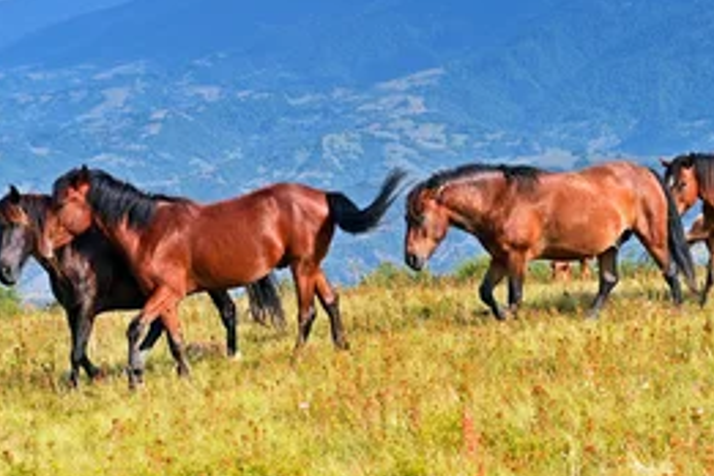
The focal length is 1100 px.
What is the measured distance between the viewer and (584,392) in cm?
926

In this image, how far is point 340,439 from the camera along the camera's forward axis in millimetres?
8795

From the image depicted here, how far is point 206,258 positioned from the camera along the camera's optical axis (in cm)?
1330

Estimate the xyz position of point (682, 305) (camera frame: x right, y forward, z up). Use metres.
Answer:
(4.52, 15.29, -0.93)

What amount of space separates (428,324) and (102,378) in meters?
4.56

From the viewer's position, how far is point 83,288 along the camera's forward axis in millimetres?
13250

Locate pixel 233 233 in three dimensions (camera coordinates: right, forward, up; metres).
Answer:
(-1.51, 13.44, 0.05)

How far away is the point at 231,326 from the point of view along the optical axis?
14107 millimetres

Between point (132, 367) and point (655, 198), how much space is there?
8.14m

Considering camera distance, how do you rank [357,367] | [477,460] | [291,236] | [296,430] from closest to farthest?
[477,460] → [296,430] → [357,367] → [291,236]

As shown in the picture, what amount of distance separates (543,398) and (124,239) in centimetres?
607

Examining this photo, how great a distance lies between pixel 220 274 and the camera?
528 inches

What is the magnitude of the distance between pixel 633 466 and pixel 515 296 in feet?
27.4

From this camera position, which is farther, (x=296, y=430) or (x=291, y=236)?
(x=291, y=236)

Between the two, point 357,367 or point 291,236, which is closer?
point 357,367

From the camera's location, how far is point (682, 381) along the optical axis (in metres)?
9.55

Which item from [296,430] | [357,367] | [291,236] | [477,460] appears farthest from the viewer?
[291,236]

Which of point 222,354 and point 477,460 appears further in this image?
point 222,354

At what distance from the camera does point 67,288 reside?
13367mm

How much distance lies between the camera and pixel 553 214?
15265 mm

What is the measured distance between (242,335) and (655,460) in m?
10.0

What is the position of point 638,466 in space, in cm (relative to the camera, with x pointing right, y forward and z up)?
(171, 671, -139)

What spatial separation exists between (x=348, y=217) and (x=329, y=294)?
1.11 meters
